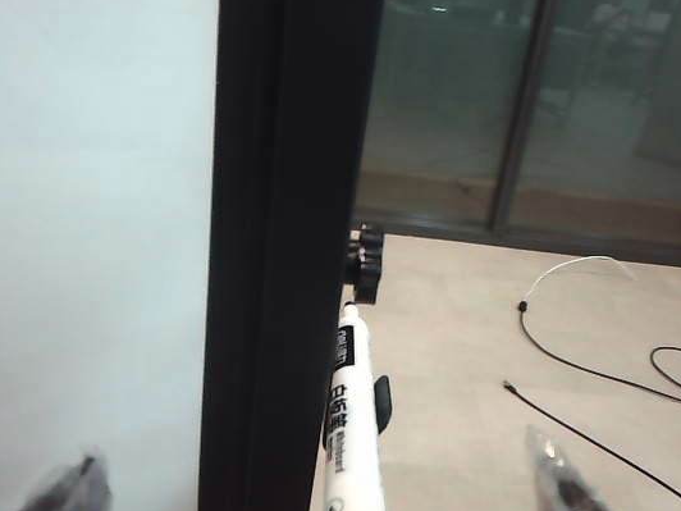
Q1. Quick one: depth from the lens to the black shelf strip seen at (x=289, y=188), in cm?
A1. 13.5 centimeters.

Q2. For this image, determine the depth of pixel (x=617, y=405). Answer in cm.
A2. 153.1 centimeters.

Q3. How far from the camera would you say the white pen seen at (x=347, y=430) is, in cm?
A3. 16.2 centimeters.

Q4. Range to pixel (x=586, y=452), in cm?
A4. 135.3 centimeters.

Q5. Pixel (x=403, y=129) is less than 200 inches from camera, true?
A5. Yes.

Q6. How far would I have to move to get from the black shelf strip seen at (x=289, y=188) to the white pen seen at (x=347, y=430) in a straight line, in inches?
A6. 2.8 inches.

